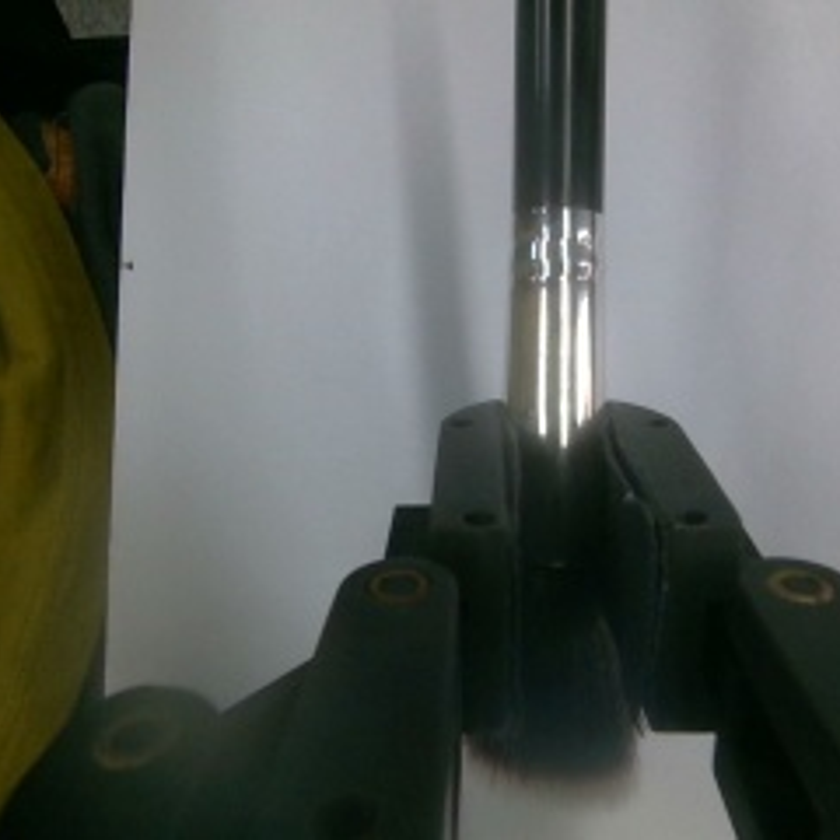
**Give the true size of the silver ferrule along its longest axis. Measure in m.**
0.026 m end to end.

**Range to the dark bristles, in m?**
Looks like 0.085 m.

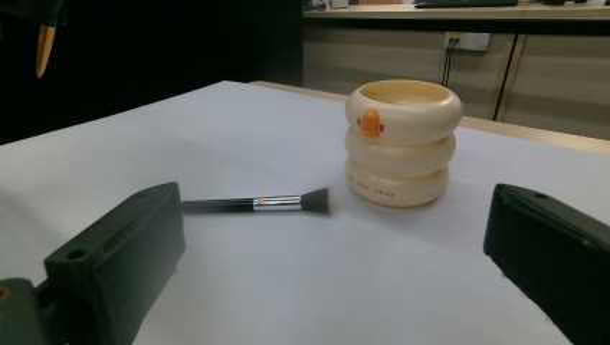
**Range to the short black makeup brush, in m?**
Looks like 0.296 m.

